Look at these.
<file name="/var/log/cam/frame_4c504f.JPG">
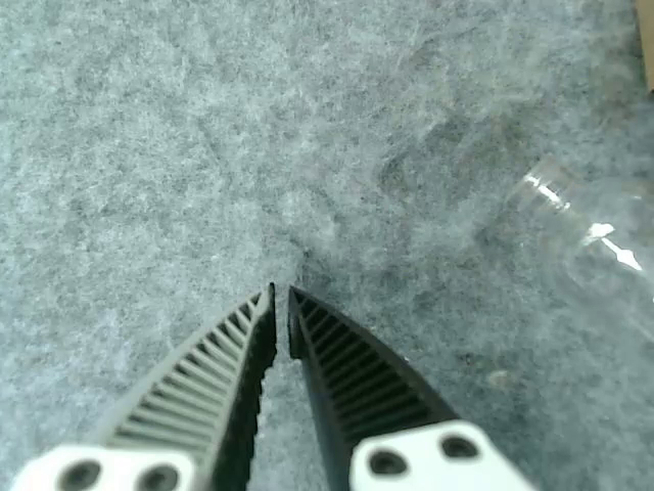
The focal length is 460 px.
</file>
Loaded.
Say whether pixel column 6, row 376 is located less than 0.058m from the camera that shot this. no
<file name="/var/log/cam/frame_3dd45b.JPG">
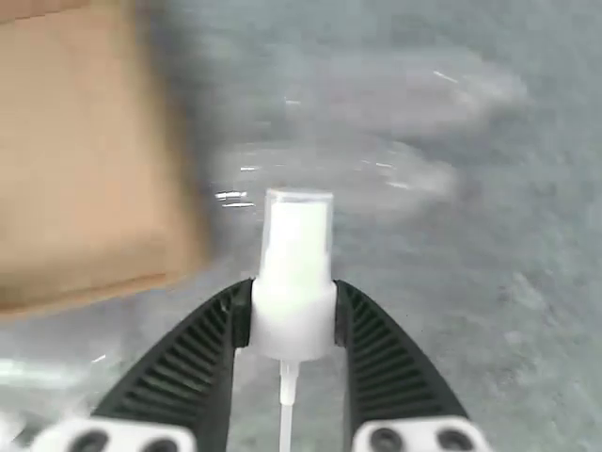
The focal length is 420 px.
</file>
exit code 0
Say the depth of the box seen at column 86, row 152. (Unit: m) 0.231m
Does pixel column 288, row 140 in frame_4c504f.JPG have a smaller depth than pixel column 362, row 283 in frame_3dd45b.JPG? yes
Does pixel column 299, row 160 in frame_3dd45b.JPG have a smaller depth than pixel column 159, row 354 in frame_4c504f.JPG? no
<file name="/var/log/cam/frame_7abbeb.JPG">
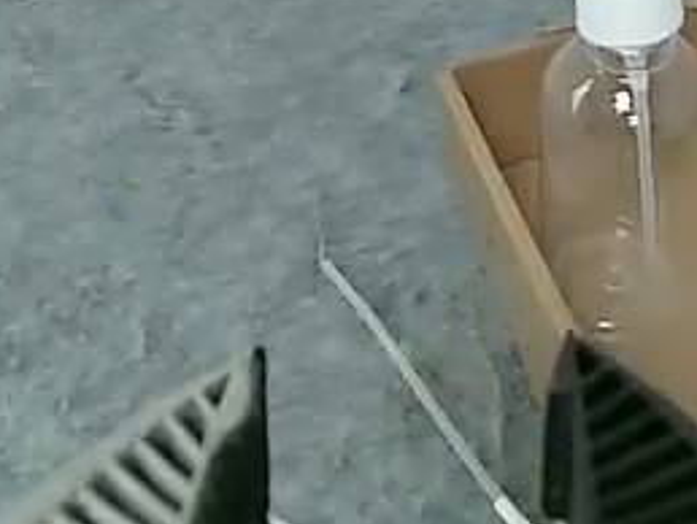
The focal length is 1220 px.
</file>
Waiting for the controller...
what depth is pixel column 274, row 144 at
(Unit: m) 0.365m
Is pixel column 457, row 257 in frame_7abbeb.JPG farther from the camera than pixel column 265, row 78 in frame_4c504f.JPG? yes
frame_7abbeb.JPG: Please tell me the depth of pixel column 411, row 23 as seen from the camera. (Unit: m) 0.385m
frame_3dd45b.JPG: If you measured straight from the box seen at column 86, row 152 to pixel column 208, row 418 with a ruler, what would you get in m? 0.196m
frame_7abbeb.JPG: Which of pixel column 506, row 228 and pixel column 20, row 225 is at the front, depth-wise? pixel column 506, row 228
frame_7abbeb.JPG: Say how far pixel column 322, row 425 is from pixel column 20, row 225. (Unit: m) 0.114m
